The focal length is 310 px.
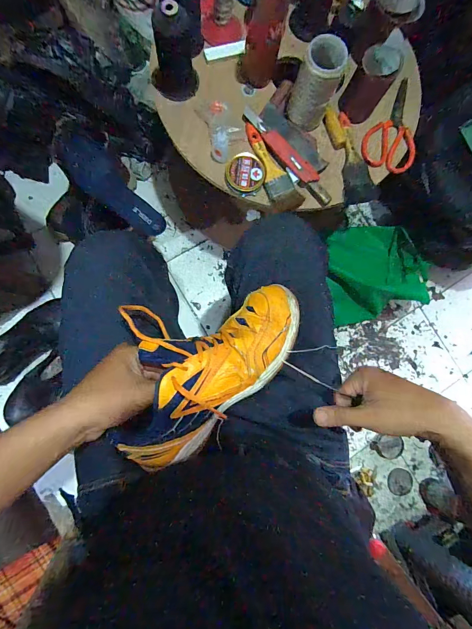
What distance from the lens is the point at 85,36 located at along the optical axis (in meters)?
0.823

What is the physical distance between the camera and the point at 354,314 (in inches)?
35.83

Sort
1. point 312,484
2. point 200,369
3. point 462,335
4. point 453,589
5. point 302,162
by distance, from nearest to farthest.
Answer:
point 200,369, point 312,484, point 302,162, point 453,589, point 462,335

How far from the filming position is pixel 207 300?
2.871 feet

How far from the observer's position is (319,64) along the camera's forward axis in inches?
19.44

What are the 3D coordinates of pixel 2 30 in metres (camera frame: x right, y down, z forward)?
(-0.542, -0.659, 0.727)

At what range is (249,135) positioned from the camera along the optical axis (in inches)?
22.98

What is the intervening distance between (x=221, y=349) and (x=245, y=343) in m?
0.028

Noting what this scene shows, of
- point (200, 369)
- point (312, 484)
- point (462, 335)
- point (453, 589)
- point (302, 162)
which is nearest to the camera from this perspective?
point (200, 369)

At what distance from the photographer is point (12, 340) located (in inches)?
28.91

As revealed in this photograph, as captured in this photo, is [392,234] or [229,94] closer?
[229,94]

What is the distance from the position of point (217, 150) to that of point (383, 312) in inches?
26.03

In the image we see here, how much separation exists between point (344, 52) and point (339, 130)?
0.413ft

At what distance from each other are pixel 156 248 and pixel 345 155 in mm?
522

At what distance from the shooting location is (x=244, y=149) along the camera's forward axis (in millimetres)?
582

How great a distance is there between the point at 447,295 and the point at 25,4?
4.354ft

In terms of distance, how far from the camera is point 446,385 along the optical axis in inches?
36.32

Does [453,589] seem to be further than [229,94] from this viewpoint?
Yes

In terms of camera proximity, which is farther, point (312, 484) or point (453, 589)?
point (453, 589)

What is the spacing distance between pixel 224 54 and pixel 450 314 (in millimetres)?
899

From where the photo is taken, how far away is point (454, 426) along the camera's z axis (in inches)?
12.16

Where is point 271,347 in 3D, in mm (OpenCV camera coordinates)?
(39, 36, 344)

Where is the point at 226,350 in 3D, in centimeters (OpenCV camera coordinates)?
(-1.1, 4.0, 35.1)
